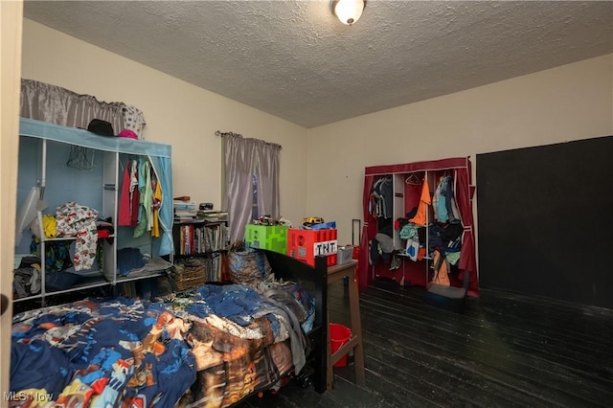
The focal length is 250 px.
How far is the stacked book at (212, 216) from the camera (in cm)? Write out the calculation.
Endpoints: (197, 216), (227, 216)
Actual span ≈ 38.9 cm
Apparent span = 227 − 197 = 30 px
Depth = focal length × actual span ÷ apparent span = 250 × 38.9 ÷ 30 = 324.2 cm
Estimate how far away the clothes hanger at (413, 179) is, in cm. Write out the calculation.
Endpoints: (404, 179), (423, 179)
Actual span ≈ 28.7 cm
Apparent span = 423 − 404 = 19 px
Depth = focal length × actual span ÷ apparent span = 250 × 28.7 ÷ 19 = 377.6 cm
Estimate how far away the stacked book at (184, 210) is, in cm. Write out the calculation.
Endpoints: (173, 210), (198, 210)
Actual span ≈ 29.6 cm
Apparent span = 198 − 173 = 25 px
Depth = focal length × actual span ÷ apparent span = 250 × 29.6 ÷ 25 = 296.0 cm
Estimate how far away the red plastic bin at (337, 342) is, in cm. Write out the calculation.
Endpoints: (340, 324), (340, 367)
Actual span ≈ 34.2 cm
Apparent span = 367 − 324 = 43 px
Depth = focal length × actual span ÷ apparent span = 250 × 34.2 ÷ 43 = 198.8 cm
